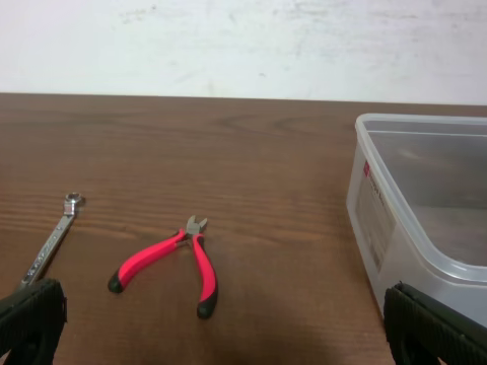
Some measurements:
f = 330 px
Operator: In normalised coordinates running from -1 at the left edge to +1 at the right edge, is the container at pixel (x=447, y=196)'s horizontal coordinate positive or negative?
Robot: positive
Operator: Which vertical rule-of-thirds line is the container at pixel (x=447, y=196) farther from: right or left?
Robot: left
